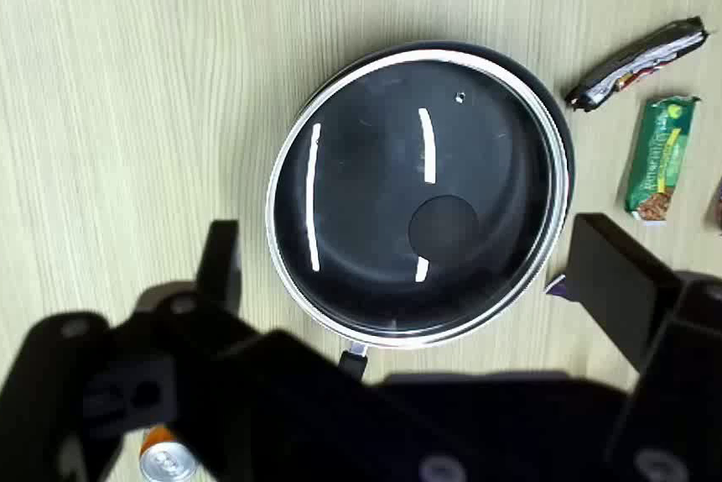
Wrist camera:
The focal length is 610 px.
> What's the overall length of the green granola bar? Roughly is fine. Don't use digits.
thirteen centimetres
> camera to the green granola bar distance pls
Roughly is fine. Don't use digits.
fifty-eight centimetres
